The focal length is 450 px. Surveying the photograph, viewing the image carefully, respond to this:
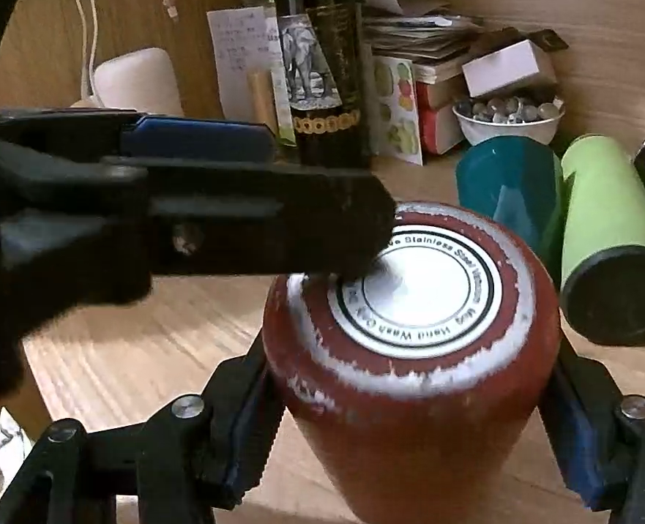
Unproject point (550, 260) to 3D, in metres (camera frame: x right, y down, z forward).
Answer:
(0.125, 0.001, 0.228)

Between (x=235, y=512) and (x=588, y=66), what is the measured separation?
0.463 m

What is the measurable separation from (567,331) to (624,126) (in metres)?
0.272

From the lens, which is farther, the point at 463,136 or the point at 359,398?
the point at 463,136

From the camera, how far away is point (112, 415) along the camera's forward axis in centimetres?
23.4

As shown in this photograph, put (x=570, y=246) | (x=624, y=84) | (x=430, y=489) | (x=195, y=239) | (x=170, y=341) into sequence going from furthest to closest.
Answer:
(x=624, y=84) → (x=170, y=341) → (x=570, y=246) → (x=430, y=489) → (x=195, y=239)

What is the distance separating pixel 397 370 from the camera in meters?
0.079

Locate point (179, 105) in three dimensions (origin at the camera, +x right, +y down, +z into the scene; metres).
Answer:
(-0.146, -0.147, 0.411)

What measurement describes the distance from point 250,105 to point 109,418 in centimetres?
38.4

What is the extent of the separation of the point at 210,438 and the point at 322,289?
38 mm

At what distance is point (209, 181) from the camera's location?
70 millimetres

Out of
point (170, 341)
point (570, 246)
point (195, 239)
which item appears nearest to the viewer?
point (195, 239)

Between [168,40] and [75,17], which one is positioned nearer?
[75,17]

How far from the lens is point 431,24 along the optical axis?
1.179ft

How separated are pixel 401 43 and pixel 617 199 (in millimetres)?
251

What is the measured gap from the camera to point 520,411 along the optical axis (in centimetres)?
8.0

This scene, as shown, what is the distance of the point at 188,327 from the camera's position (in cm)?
29.1

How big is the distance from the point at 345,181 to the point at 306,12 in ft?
1.060

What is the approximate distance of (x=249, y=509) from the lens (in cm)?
17.9

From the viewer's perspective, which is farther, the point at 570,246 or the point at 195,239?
the point at 570,246

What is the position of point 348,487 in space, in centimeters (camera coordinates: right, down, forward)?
(0.5, 6.4, 11.7)

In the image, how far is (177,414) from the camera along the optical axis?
0.273 ft

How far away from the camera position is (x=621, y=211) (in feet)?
0.666
